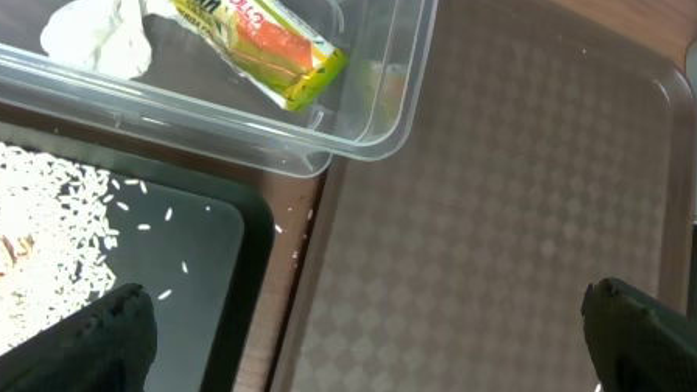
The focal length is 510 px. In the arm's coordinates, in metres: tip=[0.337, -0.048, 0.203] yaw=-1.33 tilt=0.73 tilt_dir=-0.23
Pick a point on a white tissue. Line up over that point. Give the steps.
White tissue: pixel (100, 24)
Spot straight below the gripper: (224, 250)
Error right in the picture ≈ -0.071 m
Error up in the picture ≈ 0.111 m
Picture right, in the arm's axes = (cos(yaw), sin(yaw)) = (cos(-1.33), sin(-1.33)) = (0.238, -0.971)
Picture up, in the arm's axes = (-sin(yaw), cos(yaw)) = (0.971, 0.238)
Move = error right × picture right + error up × picture up = -0.071 × (0.238, -0.971) + 0.111 × (0.971, 0.238) = (0.091, 0.095) m
Goal = tip + move = (0.337, -0.048) + (0.091, 0.095) = (0.428, 0.047) m
Length of the move = √(0.091² + 0.095²) = 0.132 m
Lined up before moving (within 0.02 m)? 0.132 ≥ 0.02, so no
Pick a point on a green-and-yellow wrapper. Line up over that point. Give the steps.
Green-and-yellow wrapper: pixel (231, 5)
Spot straight below the gripper: (224, 250)
Error right in the picture ≈ -0.007 m
Error up in the picture ≈ 0.138 m
Picture right, in the arm's axes = (cos(yaw), sin(yaw)) = (cos(-1.33), sin(-1.33)) = (0.238, -0.971)
Picture up, in the arm's axes = (-sin(yaw), cos(yaw)) = (0.971, 0.238)
Move = error right × picture right + error up × picture up = -0.007 × (0.238, -0.971) + 0.138 × (0.971, 0.238) = (0.132, 0.040) m
Goal = tip + move = (0.337, -0.048) + (0.132, 0.040) = (0.469, -0.008) m
Length of the move = √(0.132² + 0.040²) = 0.138 m
Lined up before moving (within 0.02 m)? 0.138 ≥ 0.02, so no
